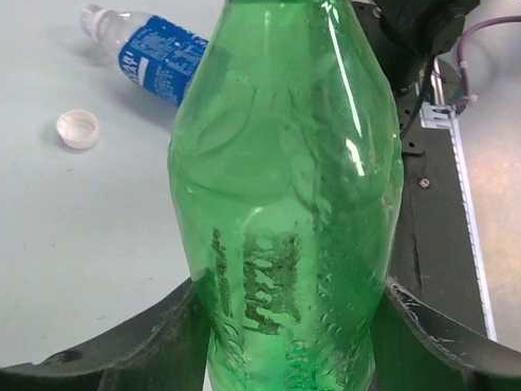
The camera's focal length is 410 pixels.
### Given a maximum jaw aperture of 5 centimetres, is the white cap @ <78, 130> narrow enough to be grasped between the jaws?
yep

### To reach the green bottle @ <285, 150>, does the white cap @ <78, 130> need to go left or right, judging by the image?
right

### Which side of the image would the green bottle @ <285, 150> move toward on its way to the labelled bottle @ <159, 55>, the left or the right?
left

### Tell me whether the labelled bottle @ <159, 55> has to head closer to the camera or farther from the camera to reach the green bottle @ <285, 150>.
closer

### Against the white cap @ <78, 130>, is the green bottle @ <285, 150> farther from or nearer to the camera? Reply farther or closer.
closer

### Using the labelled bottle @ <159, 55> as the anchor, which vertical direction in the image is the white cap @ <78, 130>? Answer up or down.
down

